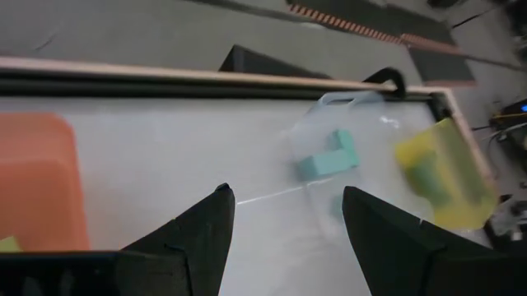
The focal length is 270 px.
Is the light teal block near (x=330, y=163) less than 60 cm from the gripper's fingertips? yes
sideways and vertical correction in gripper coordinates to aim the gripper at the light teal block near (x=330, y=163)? right: 7.6 cm; down: 8.3 cm
